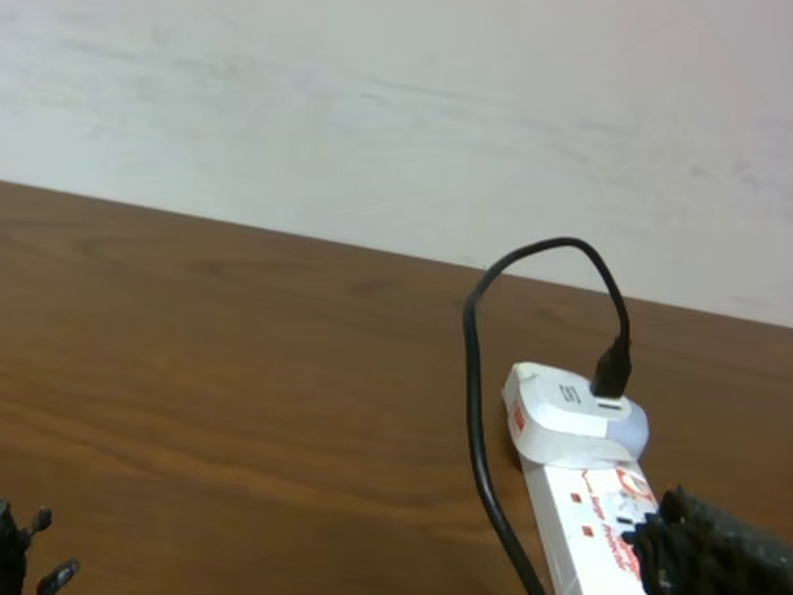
Is the white adapter at (578, 432) at a distance of less than 59 centimetres from the tips of the gripper fingers?
yes

